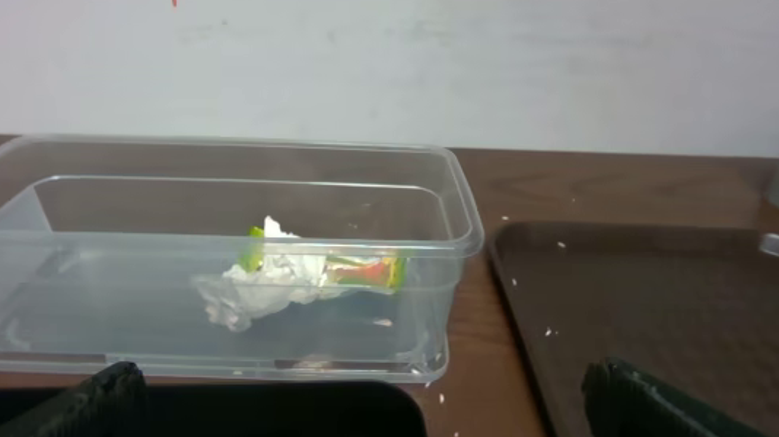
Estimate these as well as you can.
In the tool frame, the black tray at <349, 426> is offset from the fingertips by 1 cm to the left, 14 cm down and 11 cm forward.
